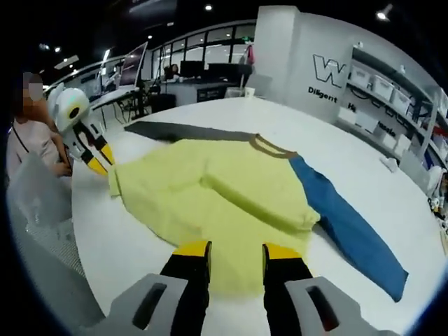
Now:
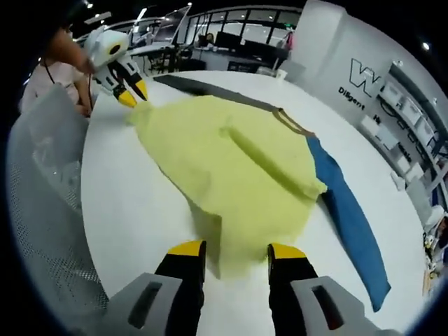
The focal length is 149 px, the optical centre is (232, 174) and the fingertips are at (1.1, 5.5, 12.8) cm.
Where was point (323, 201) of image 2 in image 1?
[319, 225]
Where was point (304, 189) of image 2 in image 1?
[296, 225]
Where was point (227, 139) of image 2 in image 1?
[209, 189]
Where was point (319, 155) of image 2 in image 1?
[306, 175]
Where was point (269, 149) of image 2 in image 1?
[253, 190]
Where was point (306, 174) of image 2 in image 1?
[297, 206]
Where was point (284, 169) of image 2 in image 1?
[273, 210]
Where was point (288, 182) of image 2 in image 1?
[279, 222]
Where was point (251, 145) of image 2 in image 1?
[235, 193]
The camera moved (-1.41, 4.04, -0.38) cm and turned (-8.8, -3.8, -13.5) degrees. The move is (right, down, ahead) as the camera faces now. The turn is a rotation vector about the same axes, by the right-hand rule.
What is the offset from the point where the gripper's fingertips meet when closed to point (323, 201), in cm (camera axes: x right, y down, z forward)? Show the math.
Match in image 1: (319, 225)
Lens distortion: too large to triangulate
Estimated depth ≈ 21.0 cm
Right of the camera ≈ 15.0 cm
Down from the camera ≈ 4.3 cm
Offset = (right, down, depth) - fingertips = (15.0, 4.3, 21.0) - (1.1, 5.5, 12.8) = (13.9, -1.2, 8.2) cm
Would the fingertips close on that exact spot? no
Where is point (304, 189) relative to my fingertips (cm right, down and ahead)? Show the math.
Match in image 1: (296, 225)
Lens distortion: too large to triangulate
Estimated depth ≈ 20.2 cm
Right of the camera ≈ 10.7 cm
Down from the camera ≈ 2.1 cm
Offset = (right, down, depth) - fingertips = (10.7, 2.1, 20.2) - (1.1, 5.5, 12.8) = (9.6, -3.4, 7.4) cm
Would the fingertips close on that exact spot? no
